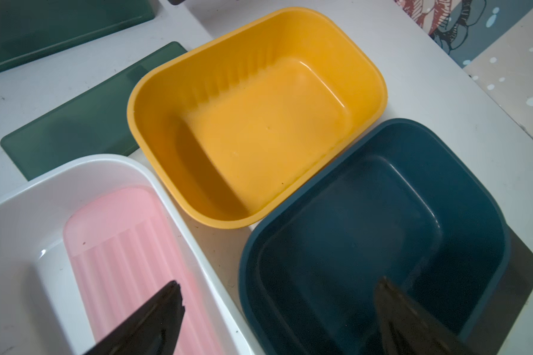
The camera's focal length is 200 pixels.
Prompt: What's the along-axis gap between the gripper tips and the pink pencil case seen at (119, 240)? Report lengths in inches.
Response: 2.8 inches

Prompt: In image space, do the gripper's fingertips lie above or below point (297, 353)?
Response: above

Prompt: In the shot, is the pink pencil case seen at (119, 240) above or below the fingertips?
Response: above

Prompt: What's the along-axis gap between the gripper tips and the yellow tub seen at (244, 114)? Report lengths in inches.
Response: 7.8 inches

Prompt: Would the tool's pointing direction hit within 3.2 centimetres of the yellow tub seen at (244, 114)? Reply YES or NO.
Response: NO

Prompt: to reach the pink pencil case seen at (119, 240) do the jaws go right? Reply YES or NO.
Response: NO

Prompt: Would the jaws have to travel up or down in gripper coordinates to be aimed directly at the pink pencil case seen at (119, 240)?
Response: down

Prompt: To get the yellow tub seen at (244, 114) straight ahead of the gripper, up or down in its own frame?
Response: up

